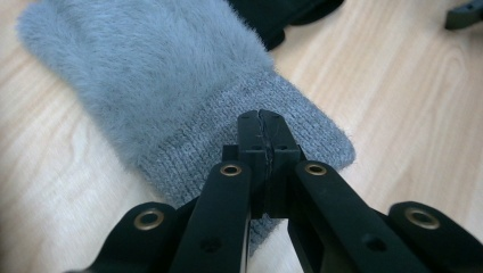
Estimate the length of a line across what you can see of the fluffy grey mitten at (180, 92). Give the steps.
True size ≈ 9.7 cm
Edge pixels: (116, 149), (250, 31)
Size in the image = sqrt((250 - 116)^2 + (149 - 31)^2) = 179 px
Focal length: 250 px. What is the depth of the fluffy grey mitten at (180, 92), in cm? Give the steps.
Distance = focal length * true size / size in the image = 250 * 9.7 / 179 = 13.5 cm
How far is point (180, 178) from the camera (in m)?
0.106
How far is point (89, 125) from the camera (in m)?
0.125
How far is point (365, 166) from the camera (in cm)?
14.2
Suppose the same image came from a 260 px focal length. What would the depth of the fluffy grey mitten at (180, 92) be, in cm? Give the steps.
Distance = focal length * true size / size in the image = 260 * 9.7 / 179 = 14.1 cm
